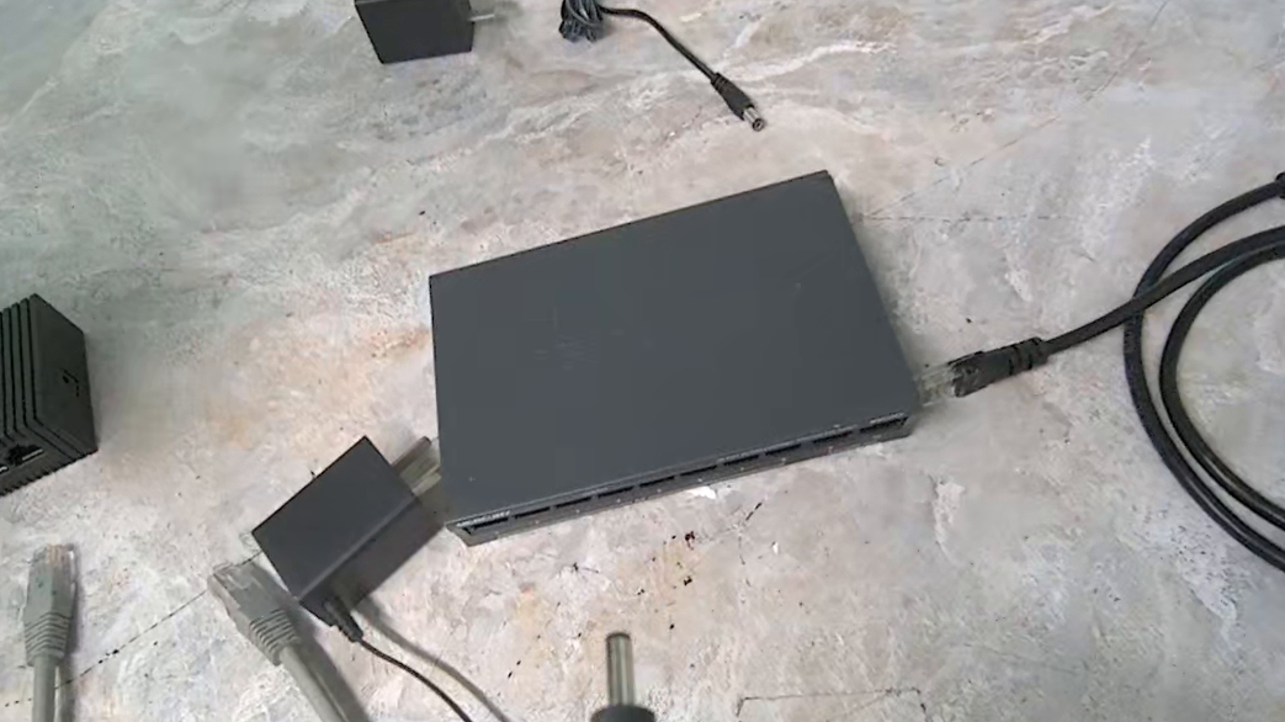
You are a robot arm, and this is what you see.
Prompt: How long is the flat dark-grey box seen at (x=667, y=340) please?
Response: 16.1 cm

